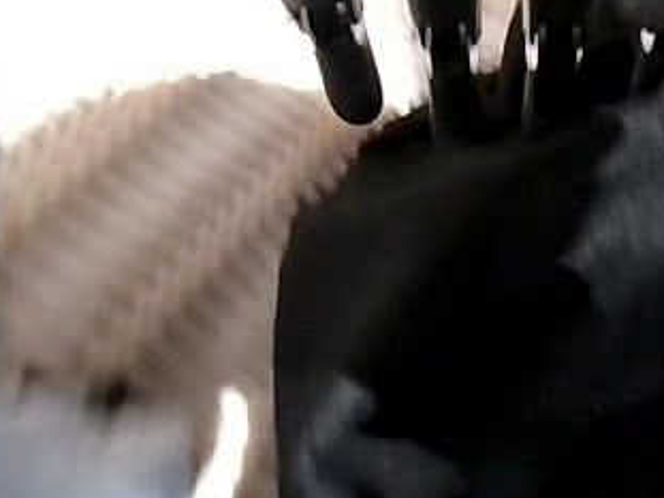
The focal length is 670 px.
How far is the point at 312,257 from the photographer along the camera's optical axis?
162 mm

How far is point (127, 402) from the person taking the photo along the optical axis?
0.155 meters

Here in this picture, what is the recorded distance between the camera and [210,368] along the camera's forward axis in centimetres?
15.8

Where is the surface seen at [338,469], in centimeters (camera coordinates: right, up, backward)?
(0.1, -4.4, -13.3)

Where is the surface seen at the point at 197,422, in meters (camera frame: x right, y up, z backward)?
(-0.028, -0.037, -0.148)

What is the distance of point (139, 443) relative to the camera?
13.7 cm

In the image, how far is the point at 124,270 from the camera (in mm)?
174

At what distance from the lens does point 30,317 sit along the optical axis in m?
0.168

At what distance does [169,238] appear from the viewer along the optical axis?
0.584ft

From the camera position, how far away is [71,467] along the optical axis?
128 mm

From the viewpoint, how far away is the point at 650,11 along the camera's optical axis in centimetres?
6.1

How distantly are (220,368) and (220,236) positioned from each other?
36 millimetres

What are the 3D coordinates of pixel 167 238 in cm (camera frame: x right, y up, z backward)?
(-3.9, 0.2, -17.8)

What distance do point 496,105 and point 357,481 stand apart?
0.302 feet
